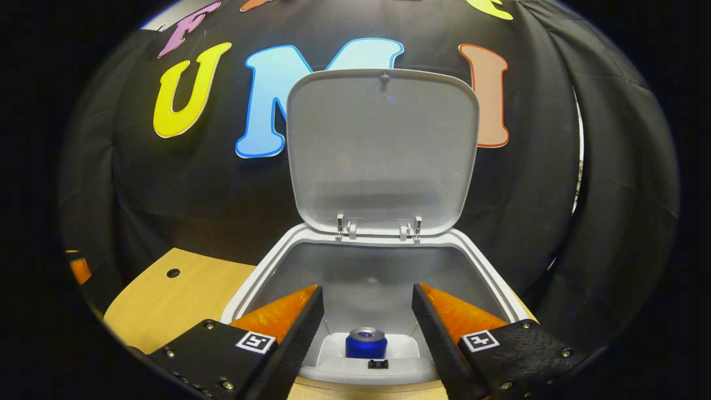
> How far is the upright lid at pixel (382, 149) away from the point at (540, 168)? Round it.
0.50m
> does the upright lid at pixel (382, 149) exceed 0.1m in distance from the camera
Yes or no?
yes
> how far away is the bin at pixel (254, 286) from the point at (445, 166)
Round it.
0.23m
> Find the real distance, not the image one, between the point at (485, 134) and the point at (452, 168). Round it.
0.28m
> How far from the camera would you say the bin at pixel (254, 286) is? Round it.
0.15m
